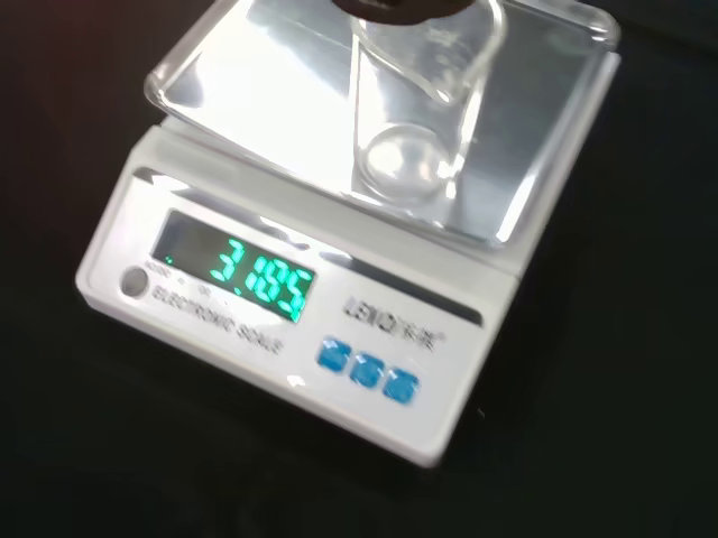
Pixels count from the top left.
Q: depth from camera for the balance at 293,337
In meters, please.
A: 0.307 m.
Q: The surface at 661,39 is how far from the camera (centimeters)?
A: 45.8 cm.
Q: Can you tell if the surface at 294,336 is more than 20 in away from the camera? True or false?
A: False.
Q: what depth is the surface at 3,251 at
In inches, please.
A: 13.9 in.
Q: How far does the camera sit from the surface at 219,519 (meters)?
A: 0.297 m.
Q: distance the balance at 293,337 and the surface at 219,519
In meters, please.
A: 0.083 m.
